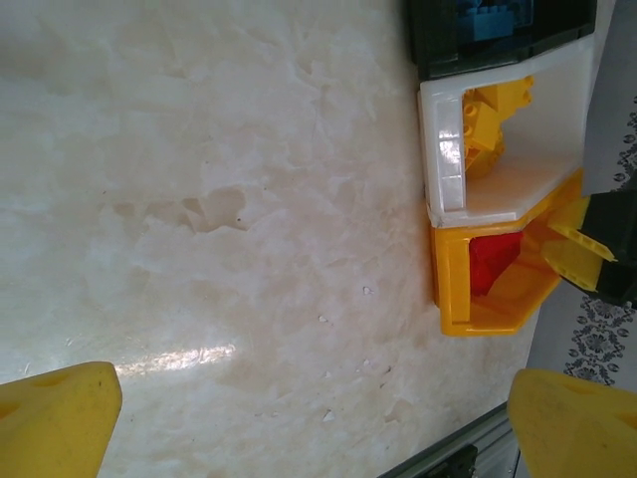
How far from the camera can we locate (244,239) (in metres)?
0.25

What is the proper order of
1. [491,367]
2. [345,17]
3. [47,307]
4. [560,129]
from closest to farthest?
[47,307] < [345,17] < [560,129] < [491,367]

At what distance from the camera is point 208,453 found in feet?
0.89

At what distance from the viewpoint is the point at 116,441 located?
22.5 cm

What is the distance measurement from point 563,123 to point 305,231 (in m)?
0.29

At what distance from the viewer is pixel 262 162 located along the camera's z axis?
0.25 m

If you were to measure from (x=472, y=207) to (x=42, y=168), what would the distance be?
0.975ft

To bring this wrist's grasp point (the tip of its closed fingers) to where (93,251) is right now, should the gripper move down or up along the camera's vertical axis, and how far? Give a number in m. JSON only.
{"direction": "up", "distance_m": 0.030}

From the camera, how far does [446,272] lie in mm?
350

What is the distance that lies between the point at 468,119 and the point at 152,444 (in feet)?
1.08

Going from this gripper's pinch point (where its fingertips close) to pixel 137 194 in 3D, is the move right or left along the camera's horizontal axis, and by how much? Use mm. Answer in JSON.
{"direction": "left", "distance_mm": 92}

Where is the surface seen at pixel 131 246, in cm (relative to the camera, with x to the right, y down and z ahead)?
(-9.6, 0.2, 20.8)

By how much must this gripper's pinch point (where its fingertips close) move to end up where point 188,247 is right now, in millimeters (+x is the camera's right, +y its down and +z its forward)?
(-73, -31, 135)

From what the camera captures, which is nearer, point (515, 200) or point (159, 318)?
point (159, 318)

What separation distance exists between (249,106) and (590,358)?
70.1 centimetres

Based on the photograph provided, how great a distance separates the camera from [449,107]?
290 millimetres

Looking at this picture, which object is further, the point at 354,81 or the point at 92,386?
the point at 354,81

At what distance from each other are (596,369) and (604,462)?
729mm

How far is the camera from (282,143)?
0.834 ft

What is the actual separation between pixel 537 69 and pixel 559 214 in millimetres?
133

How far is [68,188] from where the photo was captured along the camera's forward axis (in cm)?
18.4

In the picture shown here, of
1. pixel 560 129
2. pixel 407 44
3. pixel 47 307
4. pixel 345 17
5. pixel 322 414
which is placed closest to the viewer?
pixel 47 307

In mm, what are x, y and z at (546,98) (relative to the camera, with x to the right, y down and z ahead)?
(228, -140, 376)

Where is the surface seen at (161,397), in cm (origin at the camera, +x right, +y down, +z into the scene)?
(-9.2, 9.5, 23.8)

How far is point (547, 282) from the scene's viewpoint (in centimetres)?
41.7

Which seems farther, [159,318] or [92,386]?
[159,318]

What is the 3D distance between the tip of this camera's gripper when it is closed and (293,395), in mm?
234
